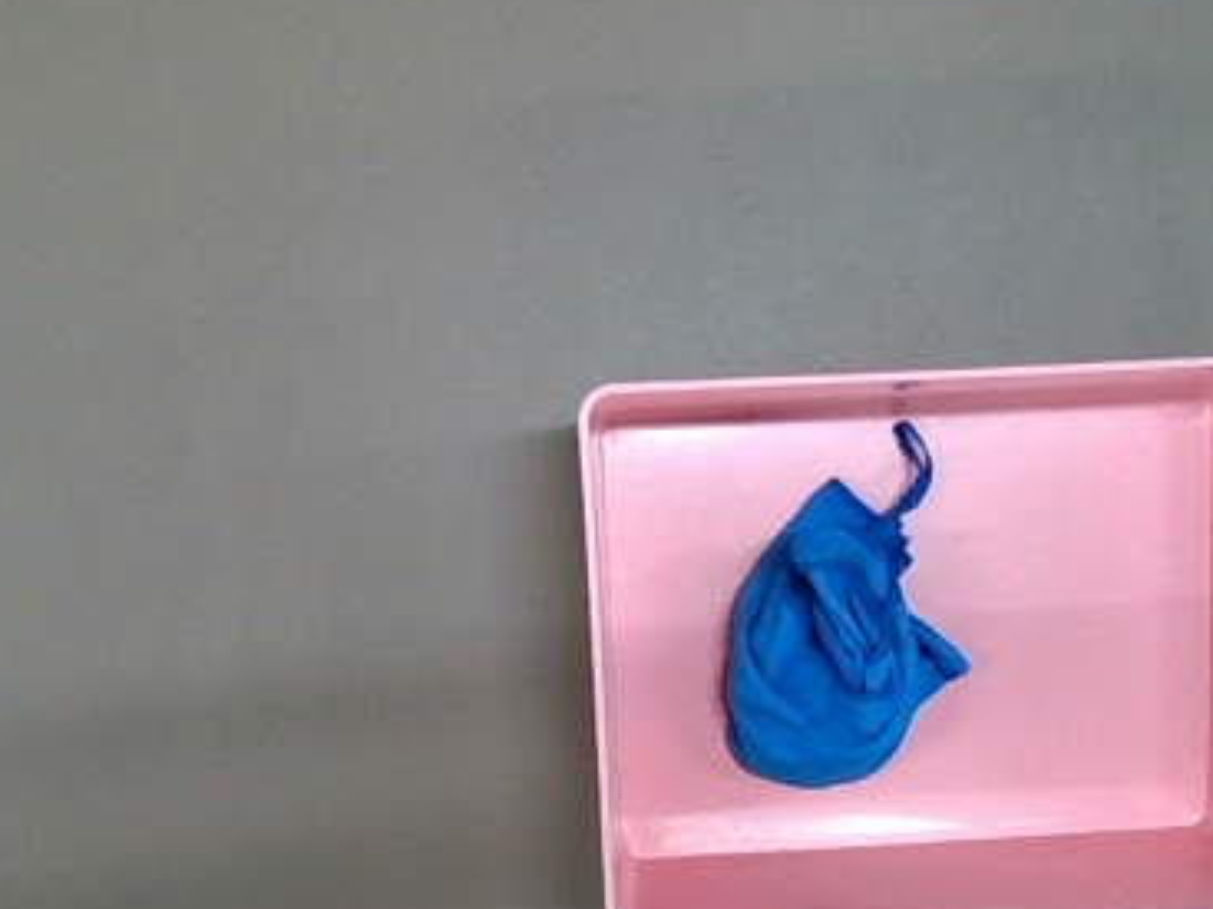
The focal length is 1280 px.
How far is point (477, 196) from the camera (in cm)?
59.4
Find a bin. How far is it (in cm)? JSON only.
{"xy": [963, 880], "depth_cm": 59.7}
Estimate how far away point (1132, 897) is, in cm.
57.4
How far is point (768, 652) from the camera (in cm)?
59.2
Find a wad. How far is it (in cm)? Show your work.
Location: (827, 659)
Edges: (767, 545), (939, 690)
Apparent size = sqrt((939 - 767)^2 + (690 - 545)^2) = 225 px
Actual size ≈ 10.7 cm
Distance from the camera = focal length * actual size / apparent size = 1280 * 10.7 / 225 = 60.9 cm
